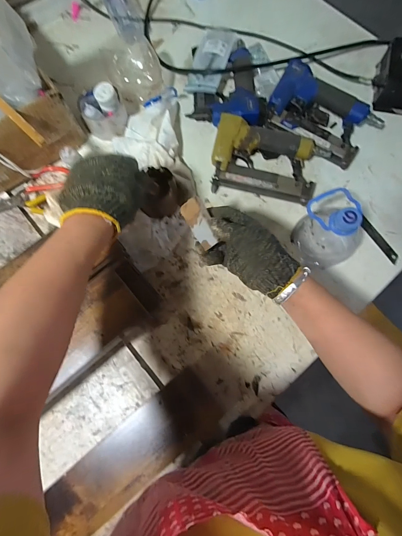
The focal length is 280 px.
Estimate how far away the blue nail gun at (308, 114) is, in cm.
52.7
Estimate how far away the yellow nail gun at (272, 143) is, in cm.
50.6
